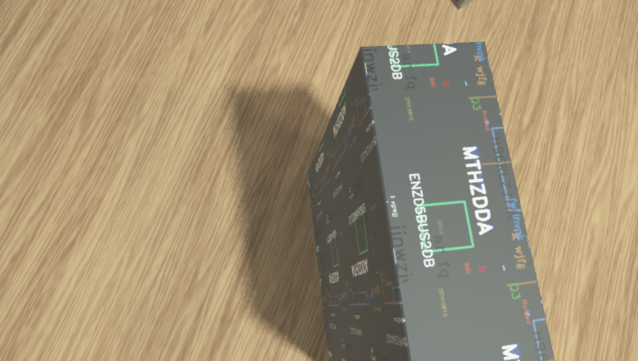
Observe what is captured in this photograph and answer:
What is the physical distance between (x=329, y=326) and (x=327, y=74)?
22.3 centimetres

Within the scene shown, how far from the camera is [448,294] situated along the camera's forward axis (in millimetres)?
196

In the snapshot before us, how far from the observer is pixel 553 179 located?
0.457m

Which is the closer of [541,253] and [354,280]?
[354,280]

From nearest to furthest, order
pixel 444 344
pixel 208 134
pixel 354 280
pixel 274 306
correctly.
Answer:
pixel 444 344 < pixel 354 280 < pixel 274 306 < pixel 208 134

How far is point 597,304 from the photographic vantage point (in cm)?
43.2

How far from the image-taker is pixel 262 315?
1.286 feet

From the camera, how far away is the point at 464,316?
19.5 cm

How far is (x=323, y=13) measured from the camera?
1.536 ft

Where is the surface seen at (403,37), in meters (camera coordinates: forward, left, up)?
(0.473, -0.081, 0.137)

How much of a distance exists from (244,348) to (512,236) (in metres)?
0.250

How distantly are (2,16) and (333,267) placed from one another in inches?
14.11

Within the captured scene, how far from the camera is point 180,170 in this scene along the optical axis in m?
0.412

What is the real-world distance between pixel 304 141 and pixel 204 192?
0.097 metres

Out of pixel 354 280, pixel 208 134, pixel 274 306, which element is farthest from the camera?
pixel 208 134

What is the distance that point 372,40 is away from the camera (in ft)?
1.535

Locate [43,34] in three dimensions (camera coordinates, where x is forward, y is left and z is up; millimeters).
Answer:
(426, 239, 127)

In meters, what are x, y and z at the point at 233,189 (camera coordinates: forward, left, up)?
(0.414, 0.072, -0.008)

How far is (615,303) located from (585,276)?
0.113 feet

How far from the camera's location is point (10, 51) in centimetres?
41.8

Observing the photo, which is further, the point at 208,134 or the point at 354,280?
the point at 208,134

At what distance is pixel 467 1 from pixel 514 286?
36.4cm

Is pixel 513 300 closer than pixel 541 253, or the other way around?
pixel 513 300
